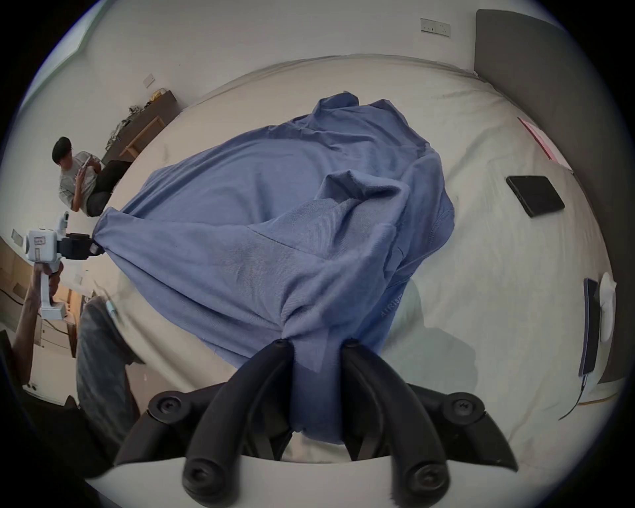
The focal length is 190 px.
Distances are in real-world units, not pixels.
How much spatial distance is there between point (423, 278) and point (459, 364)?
0.296ft

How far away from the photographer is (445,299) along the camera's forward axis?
14.3 centimetres

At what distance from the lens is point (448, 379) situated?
0.11m

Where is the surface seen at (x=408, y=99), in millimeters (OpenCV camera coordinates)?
(205, -350, 296)

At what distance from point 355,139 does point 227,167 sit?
0.777 ft

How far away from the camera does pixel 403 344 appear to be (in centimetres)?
13.8

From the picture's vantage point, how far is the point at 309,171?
24.8cm

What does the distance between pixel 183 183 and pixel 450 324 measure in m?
0.52

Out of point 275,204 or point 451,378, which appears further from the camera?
point 275,204

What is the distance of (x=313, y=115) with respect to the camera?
286mm

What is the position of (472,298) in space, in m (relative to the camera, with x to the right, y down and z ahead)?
(0.147, 0.042, 0.137)

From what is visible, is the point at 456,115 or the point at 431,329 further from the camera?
the point at 456,115

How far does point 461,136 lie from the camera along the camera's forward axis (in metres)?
0.22

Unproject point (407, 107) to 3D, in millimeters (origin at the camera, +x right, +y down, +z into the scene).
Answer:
(184, -299, 278)

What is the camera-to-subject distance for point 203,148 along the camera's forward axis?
0.37m

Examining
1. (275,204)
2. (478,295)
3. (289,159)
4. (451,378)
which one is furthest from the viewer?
(289,159)

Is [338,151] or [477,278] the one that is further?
[338,151]

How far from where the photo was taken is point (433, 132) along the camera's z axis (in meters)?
0.23

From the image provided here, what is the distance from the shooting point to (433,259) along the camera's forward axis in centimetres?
16.0

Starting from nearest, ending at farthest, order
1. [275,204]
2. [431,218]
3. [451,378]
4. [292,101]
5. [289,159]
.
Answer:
[451,378] < [431,218] < [275,204] < [289,159] < [292,101]

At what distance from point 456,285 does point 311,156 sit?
25.4 cm

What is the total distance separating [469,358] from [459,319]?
0.04 meters

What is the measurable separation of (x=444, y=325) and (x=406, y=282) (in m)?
0.06
